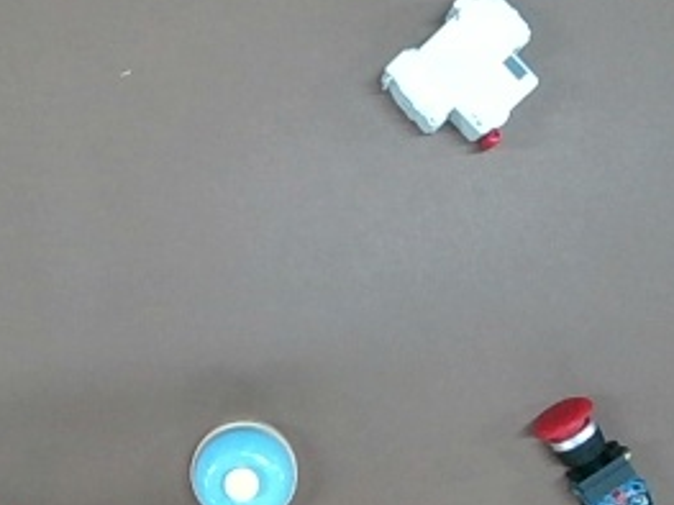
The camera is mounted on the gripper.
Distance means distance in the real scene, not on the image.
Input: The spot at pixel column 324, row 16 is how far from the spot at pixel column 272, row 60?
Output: A straight line from the spot at pixel column 272, row 60 to the spot at pixel column 324, row 16 would be 0.040 metres long.
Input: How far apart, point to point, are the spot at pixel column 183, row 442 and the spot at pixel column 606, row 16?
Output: The direct distance between the spot at pixel column 183, row 442 and the spot at pixel column 606, row 16 works out to 0.359 metres.
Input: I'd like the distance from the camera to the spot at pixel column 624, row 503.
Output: The range from the camera to the spot at pixel column 624, row 503 is 0.578 metres.
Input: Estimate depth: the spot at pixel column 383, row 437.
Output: From the lens, the spot at pixel column 383, row 437 is about 0.600 metres away.
